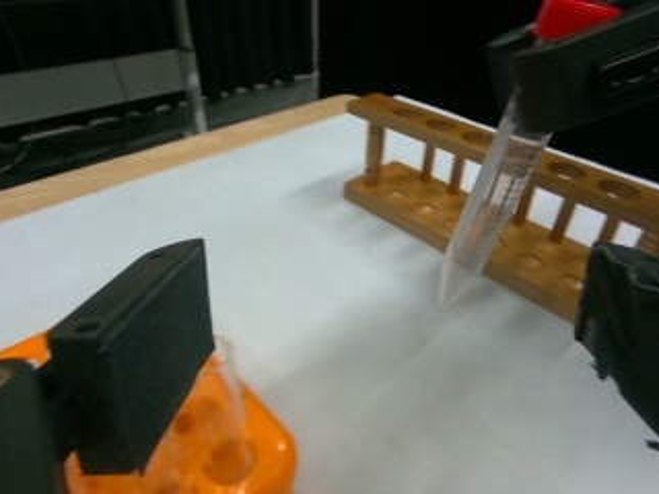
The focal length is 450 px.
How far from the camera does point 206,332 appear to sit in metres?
0.096

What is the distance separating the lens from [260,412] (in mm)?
172

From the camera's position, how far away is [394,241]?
34.2 cm

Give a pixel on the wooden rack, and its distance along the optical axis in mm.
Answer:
(561,223), 310 mm

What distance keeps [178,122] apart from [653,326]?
87.12 inches

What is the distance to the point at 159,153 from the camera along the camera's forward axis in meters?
0.500

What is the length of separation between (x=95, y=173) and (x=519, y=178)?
0.437m

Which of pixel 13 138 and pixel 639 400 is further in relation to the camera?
pixel 13 138

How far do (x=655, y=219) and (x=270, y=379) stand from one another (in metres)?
0.215

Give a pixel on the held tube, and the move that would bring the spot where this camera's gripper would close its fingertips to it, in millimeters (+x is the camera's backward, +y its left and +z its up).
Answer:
[487, 206], offset (-39, -39, 22)

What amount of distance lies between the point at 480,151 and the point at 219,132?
36.3cm

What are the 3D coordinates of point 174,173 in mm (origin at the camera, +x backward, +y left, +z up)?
(-422, 144, 68)

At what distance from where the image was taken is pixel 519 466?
20.1 centimetres

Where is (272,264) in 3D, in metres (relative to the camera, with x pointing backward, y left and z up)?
(-0.318, 0.039, -0.012)

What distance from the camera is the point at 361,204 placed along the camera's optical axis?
37.8 cm

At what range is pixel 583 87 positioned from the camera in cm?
11.5

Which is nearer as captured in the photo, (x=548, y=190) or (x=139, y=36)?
(x=548, y=190)

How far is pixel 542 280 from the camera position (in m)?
0.285

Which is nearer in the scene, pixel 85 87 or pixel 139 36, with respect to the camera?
pixel 85 87
